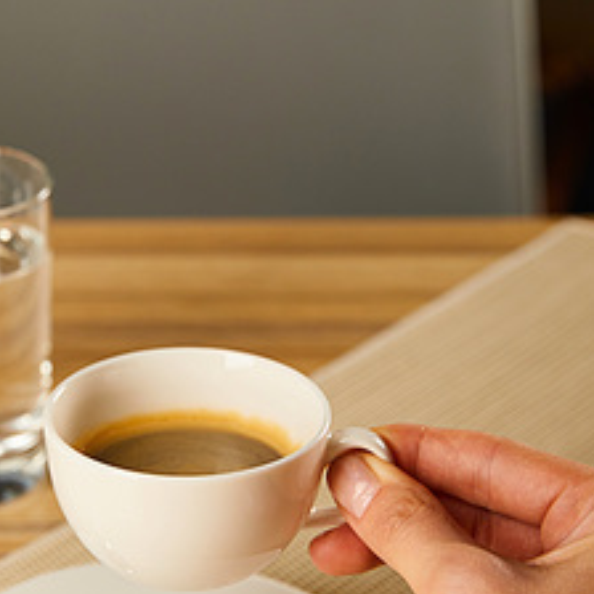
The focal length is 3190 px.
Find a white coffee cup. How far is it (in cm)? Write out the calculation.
Position in the image: (194, 502)
Endpoints: (49, 470), (388, 457)
Apparent size = √((388 - 49)² + (470 - 457)²) = 339 px
True size ≈ 10.6 cm
Distance from the camera = focal length × true size / apparent size = 3190 × 10.6 / 339 = 99.7 cm
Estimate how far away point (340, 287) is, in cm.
131.5
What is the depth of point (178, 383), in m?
1.064
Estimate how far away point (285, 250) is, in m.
1.354
